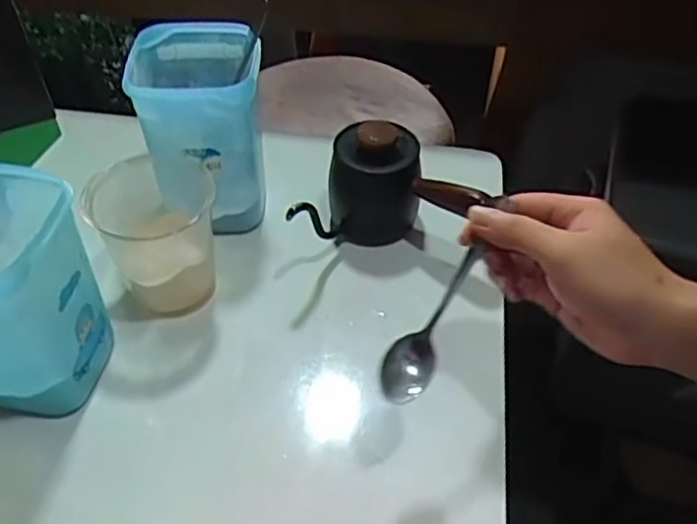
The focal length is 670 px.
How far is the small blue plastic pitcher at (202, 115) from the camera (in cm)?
56.2
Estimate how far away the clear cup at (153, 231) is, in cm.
51.7
